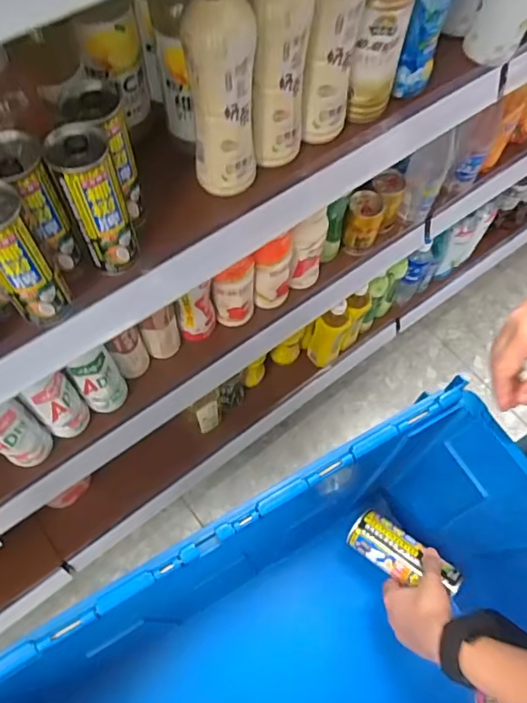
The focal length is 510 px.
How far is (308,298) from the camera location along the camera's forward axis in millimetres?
877

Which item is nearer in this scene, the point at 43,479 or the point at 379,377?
the point at 43,479

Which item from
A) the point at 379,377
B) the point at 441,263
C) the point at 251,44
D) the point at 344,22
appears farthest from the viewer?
the point at 379,377

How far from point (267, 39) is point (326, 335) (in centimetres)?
60.3

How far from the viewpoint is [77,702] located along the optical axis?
570mm

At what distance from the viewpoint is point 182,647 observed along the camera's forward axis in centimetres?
62.7

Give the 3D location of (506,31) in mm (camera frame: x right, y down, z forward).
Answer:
(291, -380, 655)

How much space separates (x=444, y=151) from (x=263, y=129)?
1.458 ft

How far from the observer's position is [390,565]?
58.5 cm

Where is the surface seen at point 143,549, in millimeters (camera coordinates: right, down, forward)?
(-270, 445, 1092)

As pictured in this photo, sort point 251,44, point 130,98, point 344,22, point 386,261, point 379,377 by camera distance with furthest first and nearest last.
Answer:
1. point 379,377
2. point 386,261
3. point 130,98
4. point 344,22
5. point 251,44

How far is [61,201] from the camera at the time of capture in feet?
1.491

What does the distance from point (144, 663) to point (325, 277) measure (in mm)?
663

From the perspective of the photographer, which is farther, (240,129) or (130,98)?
(130,98)

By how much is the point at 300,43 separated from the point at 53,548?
894 mm

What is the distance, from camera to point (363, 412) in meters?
1.271

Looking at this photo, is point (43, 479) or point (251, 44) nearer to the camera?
point (251, 44)

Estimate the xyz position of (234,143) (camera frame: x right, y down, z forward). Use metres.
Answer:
(-0.030, -0.205, 0.528)

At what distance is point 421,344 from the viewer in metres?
1.347

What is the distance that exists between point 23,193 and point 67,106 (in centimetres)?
10.1

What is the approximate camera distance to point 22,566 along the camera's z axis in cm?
88.6

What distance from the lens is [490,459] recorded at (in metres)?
0.501

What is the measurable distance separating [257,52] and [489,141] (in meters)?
0.574
